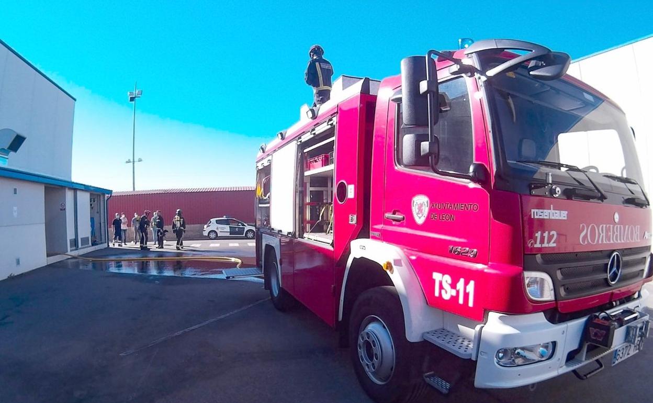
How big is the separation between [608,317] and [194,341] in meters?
4.46

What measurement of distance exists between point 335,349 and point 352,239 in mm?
1716

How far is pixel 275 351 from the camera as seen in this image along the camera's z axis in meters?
4.54

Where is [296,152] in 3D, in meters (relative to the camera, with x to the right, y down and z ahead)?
(-0.40, -0.67, 5.18)

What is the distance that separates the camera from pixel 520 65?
252 centimetres

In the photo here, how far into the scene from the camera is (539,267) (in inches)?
90.8

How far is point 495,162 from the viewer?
7.66ft

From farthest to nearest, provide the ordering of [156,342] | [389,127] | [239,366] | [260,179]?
[260,179], [156,342], [239,366], [389,127]

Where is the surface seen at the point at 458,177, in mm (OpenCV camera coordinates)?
(877, -159, 2529)

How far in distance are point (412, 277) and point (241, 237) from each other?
78.7 ft

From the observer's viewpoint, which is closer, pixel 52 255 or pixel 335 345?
pixel 335 345

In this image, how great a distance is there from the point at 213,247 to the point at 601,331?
18690mm

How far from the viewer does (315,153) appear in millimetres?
5137

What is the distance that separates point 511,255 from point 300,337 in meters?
3.47

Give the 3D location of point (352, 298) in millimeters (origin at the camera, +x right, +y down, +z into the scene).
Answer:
(260, 950, 3734)

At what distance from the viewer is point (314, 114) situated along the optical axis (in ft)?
15.4

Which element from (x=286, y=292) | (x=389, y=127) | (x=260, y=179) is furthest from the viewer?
(x=260, y=179)

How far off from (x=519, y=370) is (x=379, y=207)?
5.31 feet

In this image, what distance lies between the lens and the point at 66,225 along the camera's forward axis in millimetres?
14125

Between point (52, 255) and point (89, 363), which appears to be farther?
point (52, 255)

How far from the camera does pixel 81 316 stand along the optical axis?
20.4 feet

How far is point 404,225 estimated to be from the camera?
304cm

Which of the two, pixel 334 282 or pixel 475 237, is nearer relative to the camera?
pixel 475 237
